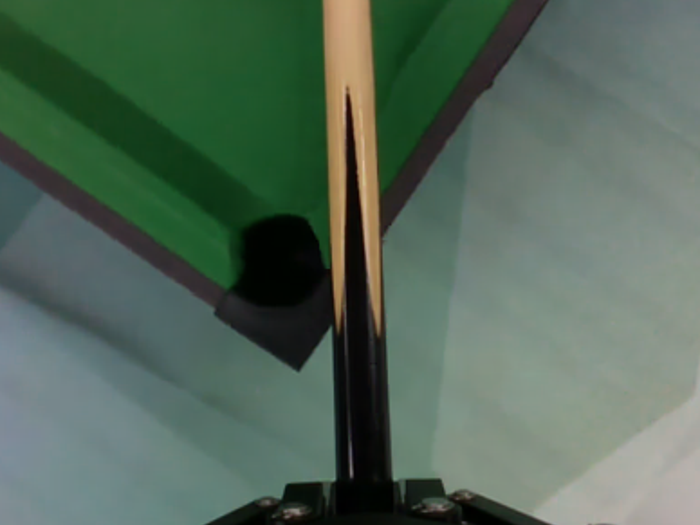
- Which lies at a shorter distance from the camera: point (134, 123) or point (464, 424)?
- Point (134, 123).
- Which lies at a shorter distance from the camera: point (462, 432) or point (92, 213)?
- Point (92, 213).
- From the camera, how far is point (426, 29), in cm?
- 30.2 cm.
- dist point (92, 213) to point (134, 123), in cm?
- 3.9 cm.
